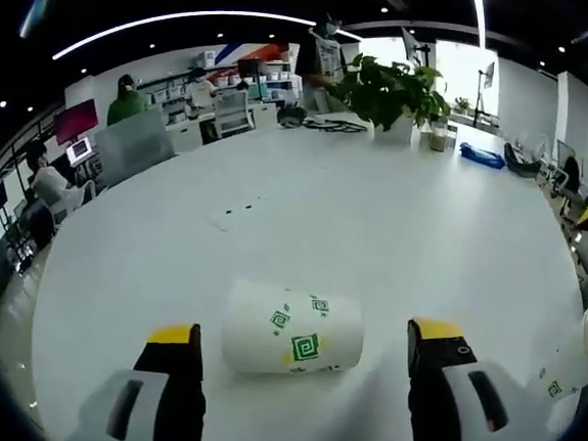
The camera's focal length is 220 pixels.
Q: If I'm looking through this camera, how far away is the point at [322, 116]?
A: 1.137 m
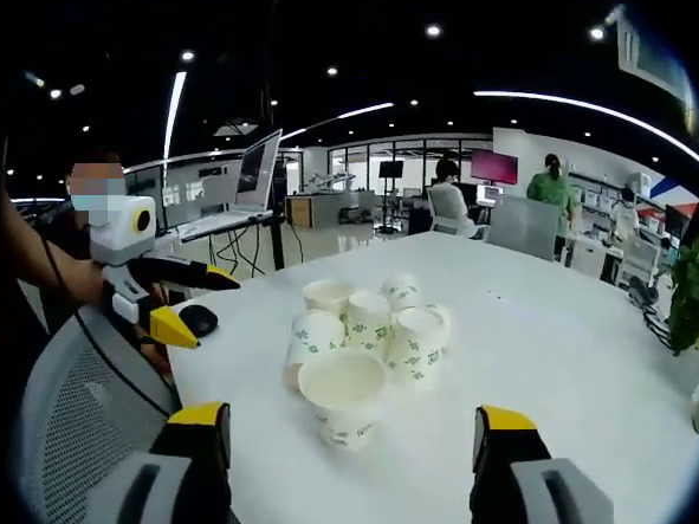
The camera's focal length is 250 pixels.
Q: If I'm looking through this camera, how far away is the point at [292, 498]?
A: 0.135 m
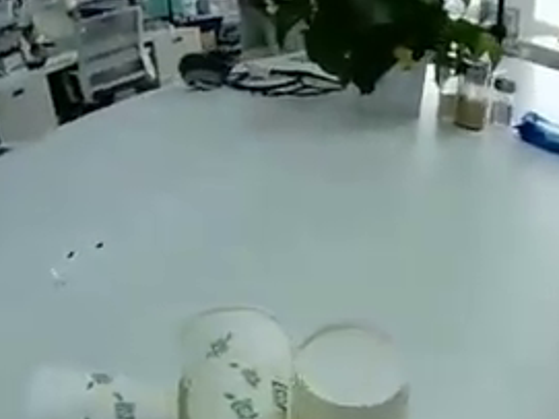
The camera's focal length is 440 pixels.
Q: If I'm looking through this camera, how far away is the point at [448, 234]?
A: 0.425 m
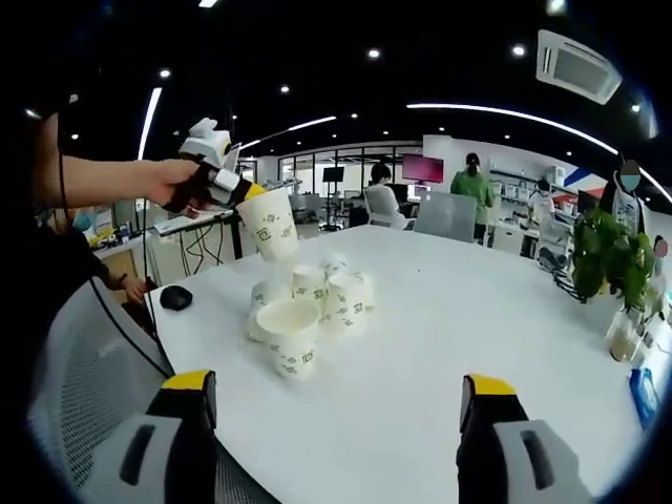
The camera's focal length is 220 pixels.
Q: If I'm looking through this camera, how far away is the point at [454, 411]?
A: 0.191 m
